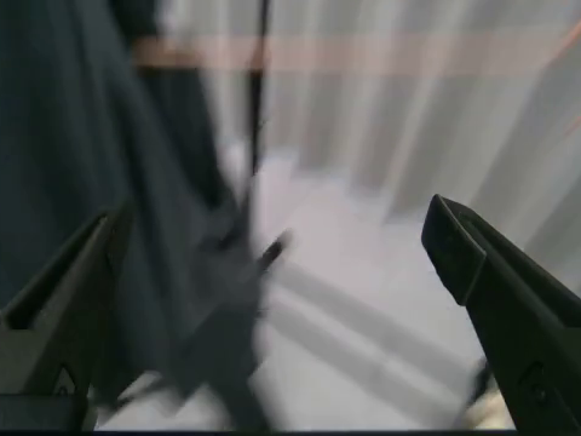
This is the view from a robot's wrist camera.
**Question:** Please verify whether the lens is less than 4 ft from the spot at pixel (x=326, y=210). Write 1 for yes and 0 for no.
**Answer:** 0

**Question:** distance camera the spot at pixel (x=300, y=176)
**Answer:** 5.6 ft

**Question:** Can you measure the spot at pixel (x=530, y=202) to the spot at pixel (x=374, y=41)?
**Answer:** 2.2 ft

